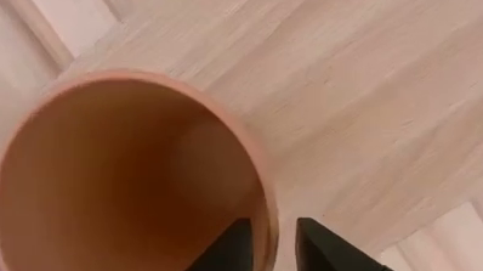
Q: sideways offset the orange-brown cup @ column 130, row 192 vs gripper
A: 6.1cm to the left or so.
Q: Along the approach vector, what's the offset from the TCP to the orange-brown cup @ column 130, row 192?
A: Around 6.4cm forward.
